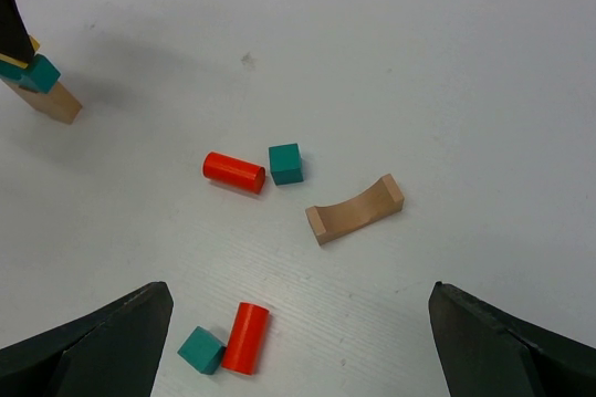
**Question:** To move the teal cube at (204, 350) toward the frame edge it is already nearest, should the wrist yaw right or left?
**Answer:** Right

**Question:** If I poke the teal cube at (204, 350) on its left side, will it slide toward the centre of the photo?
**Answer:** Yes

